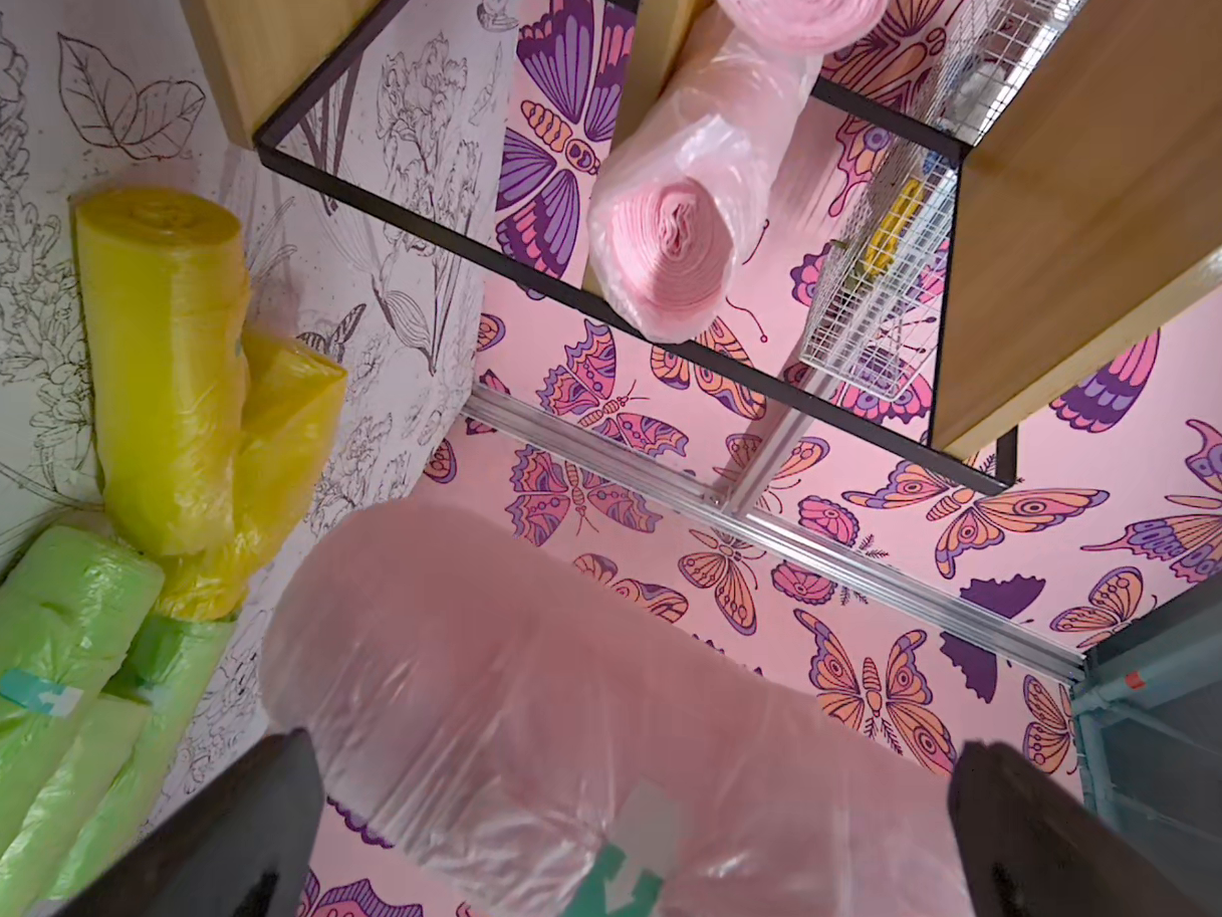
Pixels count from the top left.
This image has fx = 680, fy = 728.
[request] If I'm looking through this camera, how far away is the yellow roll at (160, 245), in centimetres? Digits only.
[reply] 23.1
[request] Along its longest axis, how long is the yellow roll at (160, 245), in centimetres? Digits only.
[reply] 14.5
